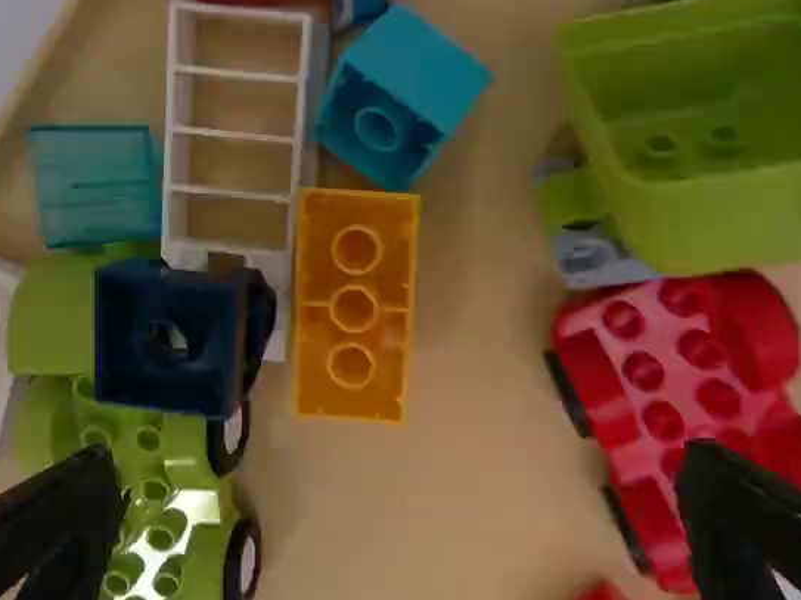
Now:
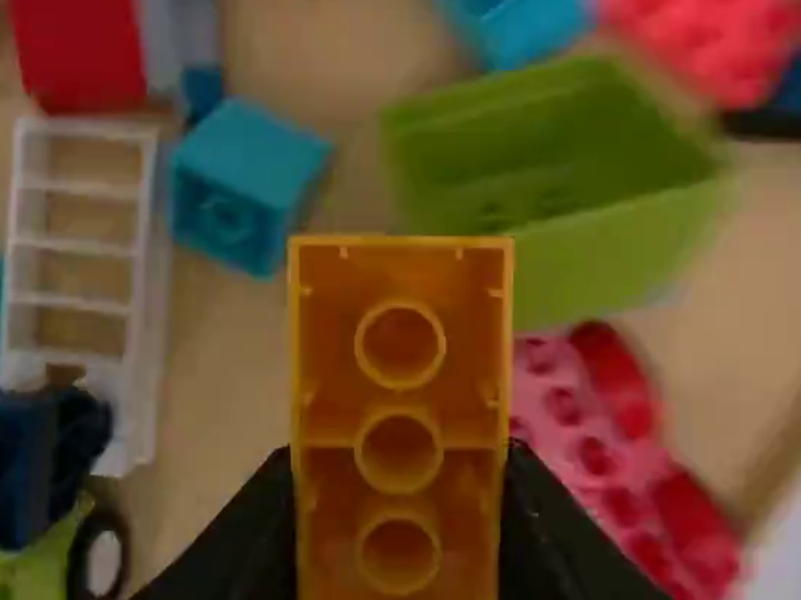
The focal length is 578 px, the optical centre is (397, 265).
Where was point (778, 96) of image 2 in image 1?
out of view
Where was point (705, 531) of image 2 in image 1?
out of view
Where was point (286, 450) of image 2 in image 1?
on the gripper
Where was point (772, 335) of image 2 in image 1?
out of view
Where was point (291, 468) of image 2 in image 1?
on the gripper
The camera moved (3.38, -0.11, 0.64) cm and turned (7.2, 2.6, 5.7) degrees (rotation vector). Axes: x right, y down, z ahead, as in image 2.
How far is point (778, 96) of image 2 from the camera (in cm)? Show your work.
Match in image 1: out of view, so can't triangulate
Depth by eye ~ 15.5 cm
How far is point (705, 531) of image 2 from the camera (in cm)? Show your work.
Match in image 1: out of view, so can't triangulate
Depth by eye ~ 14.6 cm
